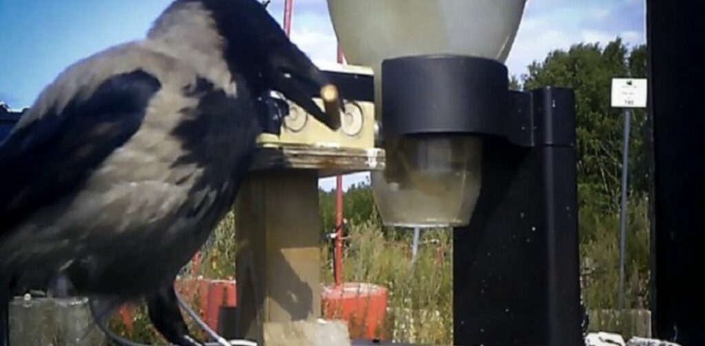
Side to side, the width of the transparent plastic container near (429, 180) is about 0.077 m.
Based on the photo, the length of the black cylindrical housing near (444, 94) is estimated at 0.080 m.
